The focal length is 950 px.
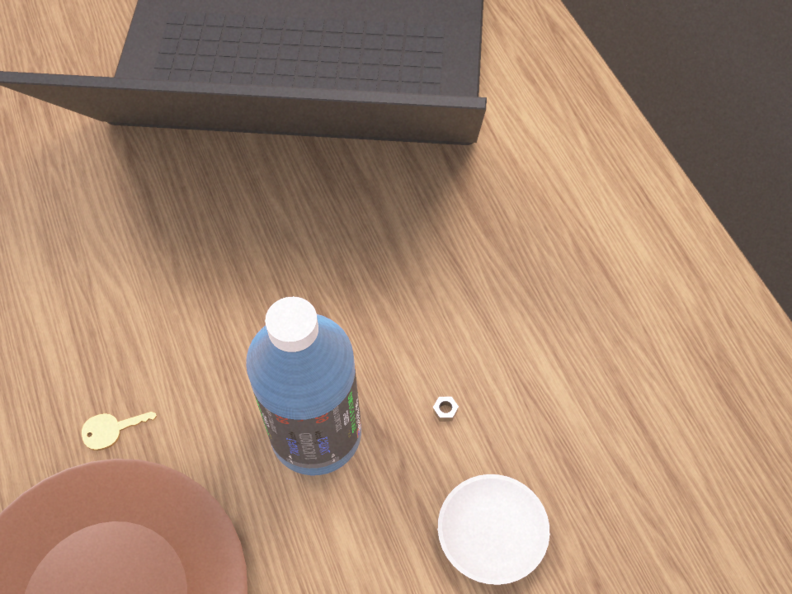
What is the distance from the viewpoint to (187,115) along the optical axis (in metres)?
0.756

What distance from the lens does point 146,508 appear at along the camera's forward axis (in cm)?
66.4

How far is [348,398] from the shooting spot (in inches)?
23.99

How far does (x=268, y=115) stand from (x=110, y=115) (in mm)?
155

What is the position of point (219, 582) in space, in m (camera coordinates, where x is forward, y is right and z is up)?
(0.634, -0.118, -0.191)

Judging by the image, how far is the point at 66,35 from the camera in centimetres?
90.8

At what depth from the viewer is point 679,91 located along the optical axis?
1014 millimetres

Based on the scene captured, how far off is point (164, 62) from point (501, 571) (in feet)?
1.784

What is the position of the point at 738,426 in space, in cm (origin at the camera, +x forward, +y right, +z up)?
(69.9, 25.3, -9.5)

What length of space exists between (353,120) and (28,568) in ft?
1.300

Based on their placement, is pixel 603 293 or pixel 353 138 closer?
pixel 603 293

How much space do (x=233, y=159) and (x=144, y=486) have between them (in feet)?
0.995

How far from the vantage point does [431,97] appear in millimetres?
624

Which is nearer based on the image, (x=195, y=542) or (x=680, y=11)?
(x=195, y=542)

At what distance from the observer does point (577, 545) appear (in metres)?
0.656

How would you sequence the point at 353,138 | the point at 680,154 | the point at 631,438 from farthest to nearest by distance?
1. the point at 680,154
2. the point at 353,138
3. the point at 631,438

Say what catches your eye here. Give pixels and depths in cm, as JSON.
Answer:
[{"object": "bottle", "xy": [305, 388], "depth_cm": 57.4}, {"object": "nut", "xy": [448, 403], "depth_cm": 70.5}]

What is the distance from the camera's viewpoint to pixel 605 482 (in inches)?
26.72
